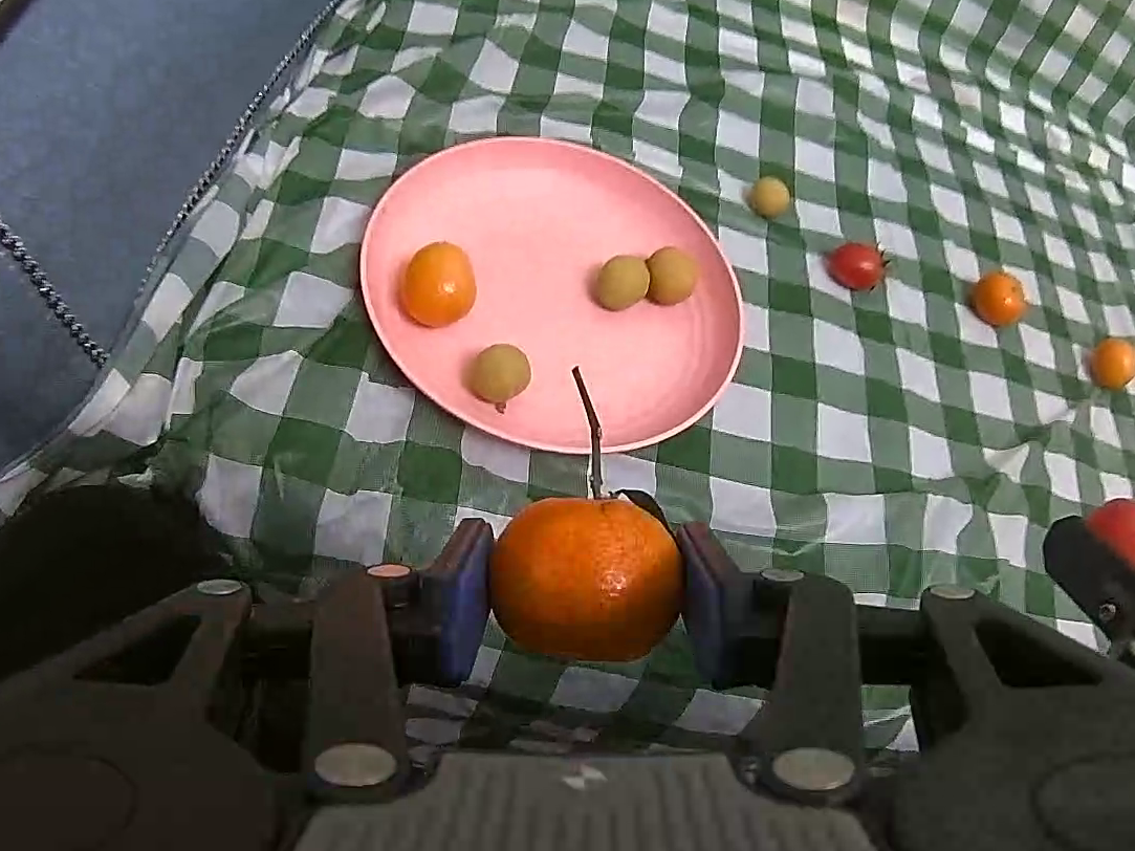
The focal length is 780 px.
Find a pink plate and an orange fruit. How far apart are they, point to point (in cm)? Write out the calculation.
Pink plate: at (536, 214), depth: about 43.9 cm
Orange fruit: at (588, 577), depth: about 12.7 cm
Gap across the image: about 12.0 cm
Depth gap = 43.9 - 12.7 = 31.2 cm
Straight-line distance = sqrt(gap across the image^2 + depth gap^2) = sqrt(12.0^2 + 31.2^2) = 33.4 cm
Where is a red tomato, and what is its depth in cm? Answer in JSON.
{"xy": [1123, 526], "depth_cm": 17.8}
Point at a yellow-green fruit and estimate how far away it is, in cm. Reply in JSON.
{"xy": [670, 266], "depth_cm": 42.1}
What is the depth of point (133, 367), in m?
0.283
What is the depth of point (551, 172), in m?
0.452
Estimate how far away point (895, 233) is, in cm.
53.7
